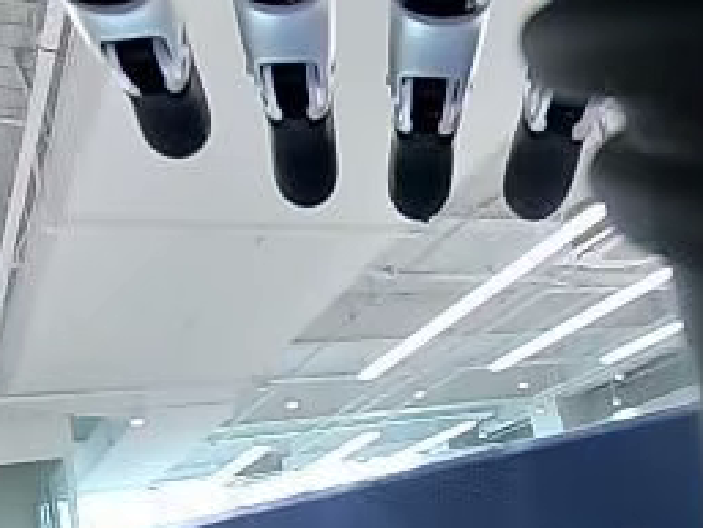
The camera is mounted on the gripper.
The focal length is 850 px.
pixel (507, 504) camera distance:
4.3 inches
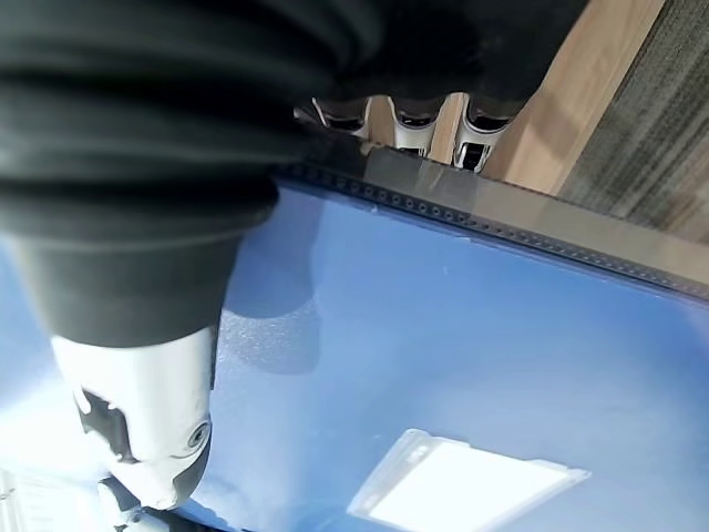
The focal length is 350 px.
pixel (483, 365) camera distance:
5.1 inches
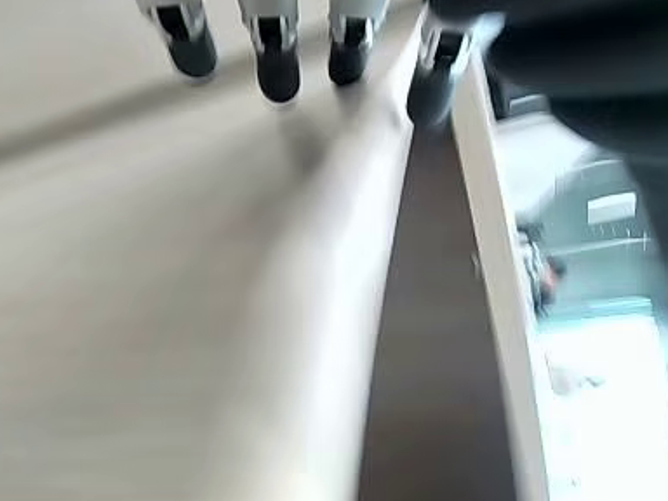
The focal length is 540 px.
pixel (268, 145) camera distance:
8.1 inches
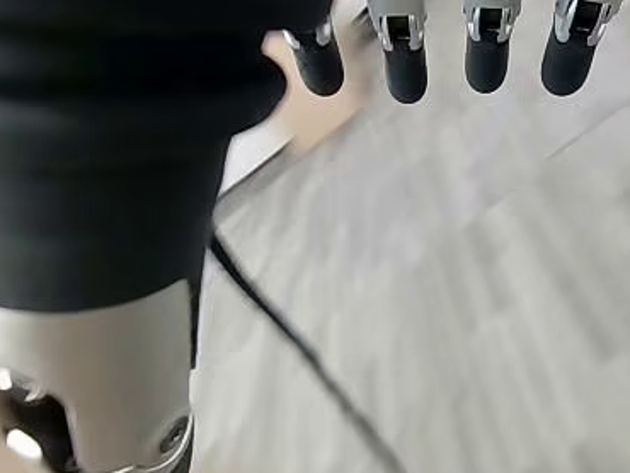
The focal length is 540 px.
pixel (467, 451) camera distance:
33.7 inches
